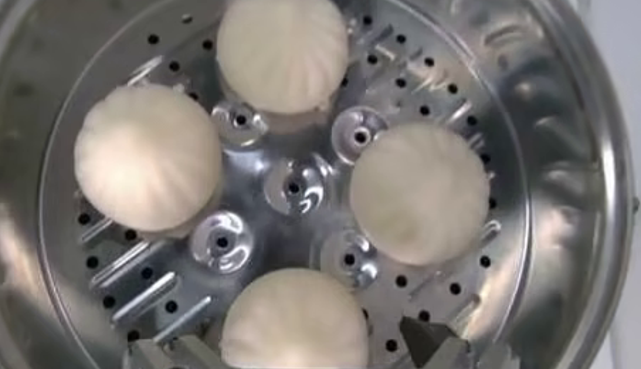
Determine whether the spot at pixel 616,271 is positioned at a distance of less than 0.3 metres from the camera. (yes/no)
Yes
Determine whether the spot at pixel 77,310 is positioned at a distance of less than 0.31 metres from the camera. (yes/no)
Yes
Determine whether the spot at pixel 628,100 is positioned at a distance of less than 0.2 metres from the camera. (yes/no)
No
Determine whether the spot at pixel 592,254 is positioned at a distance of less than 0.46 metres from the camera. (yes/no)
Yes
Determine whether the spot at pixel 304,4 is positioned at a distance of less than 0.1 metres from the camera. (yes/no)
No
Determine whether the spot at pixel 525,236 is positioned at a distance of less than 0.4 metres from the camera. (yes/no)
Yes
